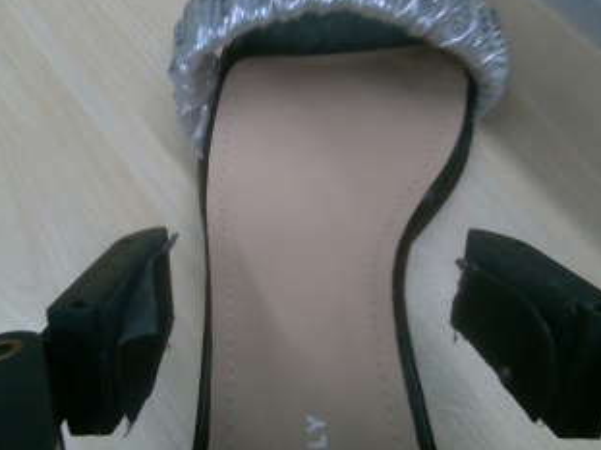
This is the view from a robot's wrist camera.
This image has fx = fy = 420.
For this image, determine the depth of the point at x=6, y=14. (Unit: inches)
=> About 6.1 in from the camera.
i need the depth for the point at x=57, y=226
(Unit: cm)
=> 13.6 cm.
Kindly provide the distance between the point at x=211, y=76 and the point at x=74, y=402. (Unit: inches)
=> My estimate is 3.7 in.
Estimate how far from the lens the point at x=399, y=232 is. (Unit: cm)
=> The depth is 12.1 cm.
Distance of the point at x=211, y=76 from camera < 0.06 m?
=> no
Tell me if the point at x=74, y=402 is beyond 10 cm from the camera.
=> no
